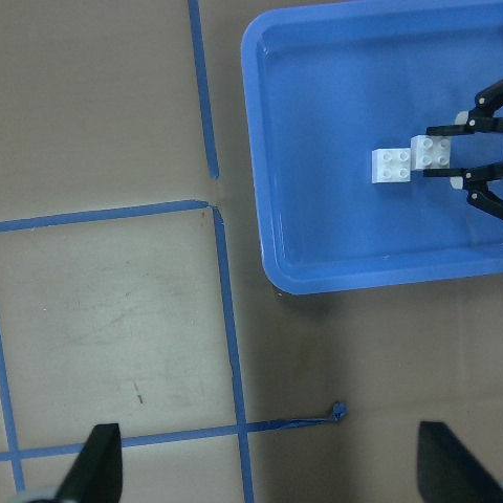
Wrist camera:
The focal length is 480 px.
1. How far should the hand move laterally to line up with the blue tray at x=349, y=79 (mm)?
102 to the right
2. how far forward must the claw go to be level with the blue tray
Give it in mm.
342
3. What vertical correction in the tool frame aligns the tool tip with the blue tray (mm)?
195 up
